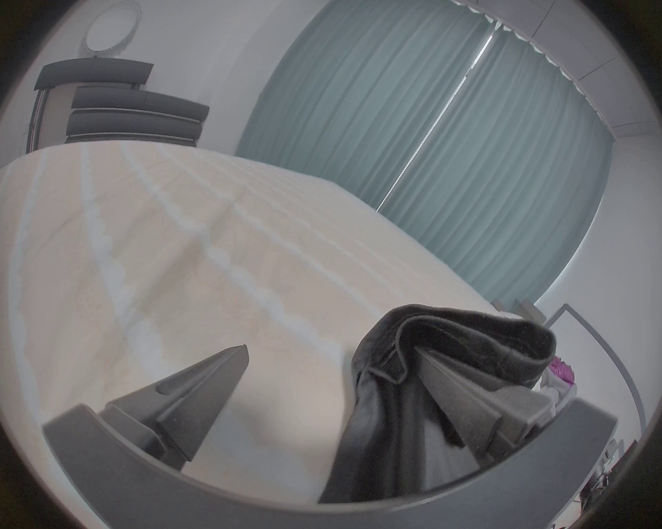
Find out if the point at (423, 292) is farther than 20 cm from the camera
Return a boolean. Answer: True
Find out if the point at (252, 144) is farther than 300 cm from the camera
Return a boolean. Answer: False
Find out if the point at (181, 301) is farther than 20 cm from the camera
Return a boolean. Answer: False
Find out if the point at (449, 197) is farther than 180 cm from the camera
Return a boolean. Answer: False
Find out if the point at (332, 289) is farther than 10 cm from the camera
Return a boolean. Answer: True
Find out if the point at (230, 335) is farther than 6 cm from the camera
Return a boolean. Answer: True
